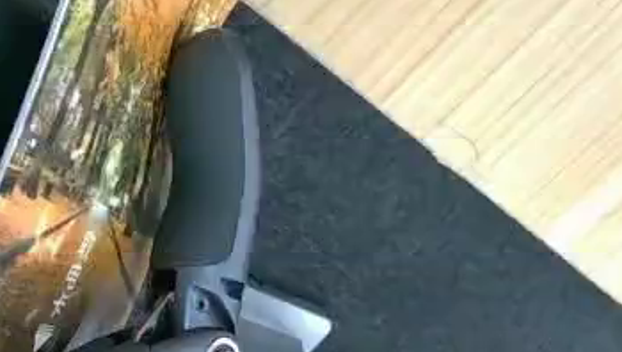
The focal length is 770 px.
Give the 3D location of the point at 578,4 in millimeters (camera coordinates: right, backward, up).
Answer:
(52, -172, 35)

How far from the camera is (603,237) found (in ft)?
0.724

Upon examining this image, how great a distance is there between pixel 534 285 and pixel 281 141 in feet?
2.161

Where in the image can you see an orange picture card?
(123, 72)

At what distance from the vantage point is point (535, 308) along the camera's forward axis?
1.570 meters

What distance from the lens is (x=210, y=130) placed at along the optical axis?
125 millimetres

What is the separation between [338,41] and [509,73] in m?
0.041

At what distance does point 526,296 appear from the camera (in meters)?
1.538

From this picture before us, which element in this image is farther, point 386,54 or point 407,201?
point 407,201

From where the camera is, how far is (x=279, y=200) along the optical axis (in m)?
1.168

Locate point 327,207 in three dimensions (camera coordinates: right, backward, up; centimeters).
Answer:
(1.9, -121.4, -4.8)

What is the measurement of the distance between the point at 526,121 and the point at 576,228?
4.3cm

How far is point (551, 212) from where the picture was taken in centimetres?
20.8

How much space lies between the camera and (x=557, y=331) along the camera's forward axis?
5.402 feet

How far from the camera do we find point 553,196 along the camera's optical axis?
204mm

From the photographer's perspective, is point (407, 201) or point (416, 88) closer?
point (416, 88)

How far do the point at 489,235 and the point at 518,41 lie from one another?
1250 millimetres
